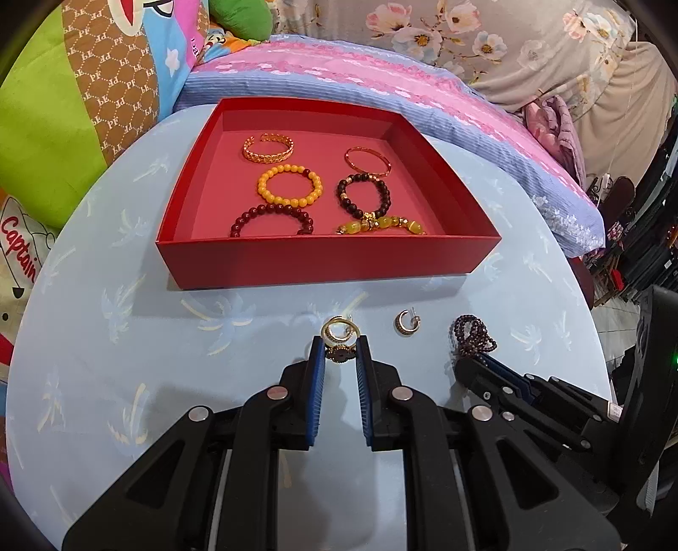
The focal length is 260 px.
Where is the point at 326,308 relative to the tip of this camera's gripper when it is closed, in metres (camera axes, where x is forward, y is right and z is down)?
(0.043, -0.008, -0.013)

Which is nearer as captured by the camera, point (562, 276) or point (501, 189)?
point (562, 276)

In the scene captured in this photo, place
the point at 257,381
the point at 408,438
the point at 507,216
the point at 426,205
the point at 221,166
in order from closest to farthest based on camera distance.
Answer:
the point at 408,438, the point at 257,381, the point at 221,166, the point at 426,205, the point at 507,216

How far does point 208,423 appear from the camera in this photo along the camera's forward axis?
62 millimetres

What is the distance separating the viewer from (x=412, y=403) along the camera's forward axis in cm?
7.2

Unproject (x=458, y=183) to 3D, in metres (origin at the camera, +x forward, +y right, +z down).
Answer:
(0.221, 0.115, -0.089)

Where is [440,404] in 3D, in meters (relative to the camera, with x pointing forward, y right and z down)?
(0.150, 0.068, 0.086)

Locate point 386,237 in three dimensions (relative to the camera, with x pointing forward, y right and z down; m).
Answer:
(0.150, 0.028, -0.022)

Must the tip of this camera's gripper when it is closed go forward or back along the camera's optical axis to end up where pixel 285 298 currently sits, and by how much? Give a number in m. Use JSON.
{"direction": "forward", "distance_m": 0.040}

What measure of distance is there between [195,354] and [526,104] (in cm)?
149.5

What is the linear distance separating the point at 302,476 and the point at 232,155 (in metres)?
0.30

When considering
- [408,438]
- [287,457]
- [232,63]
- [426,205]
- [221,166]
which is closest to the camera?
[408,438]

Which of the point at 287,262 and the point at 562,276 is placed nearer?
the point at 287,262

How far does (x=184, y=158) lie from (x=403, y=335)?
0.29 m

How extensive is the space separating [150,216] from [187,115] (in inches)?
9.50

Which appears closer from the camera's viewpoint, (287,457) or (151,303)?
(287,457)

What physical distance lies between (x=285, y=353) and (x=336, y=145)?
25.9cm

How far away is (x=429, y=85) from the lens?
25.39 inches

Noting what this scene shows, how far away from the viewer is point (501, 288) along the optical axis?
22.3 cm

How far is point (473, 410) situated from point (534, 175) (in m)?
0.64

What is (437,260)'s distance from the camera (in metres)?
0.19

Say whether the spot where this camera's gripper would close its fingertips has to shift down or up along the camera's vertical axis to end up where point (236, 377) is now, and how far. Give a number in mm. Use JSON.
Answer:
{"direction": "down", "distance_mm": 25}

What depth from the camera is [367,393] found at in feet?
0.27

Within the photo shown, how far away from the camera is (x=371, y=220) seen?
22.0 centimetres

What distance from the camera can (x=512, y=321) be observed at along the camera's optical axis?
0.20 metres

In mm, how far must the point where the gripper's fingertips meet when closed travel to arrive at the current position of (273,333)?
48

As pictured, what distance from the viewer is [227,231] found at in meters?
0.19
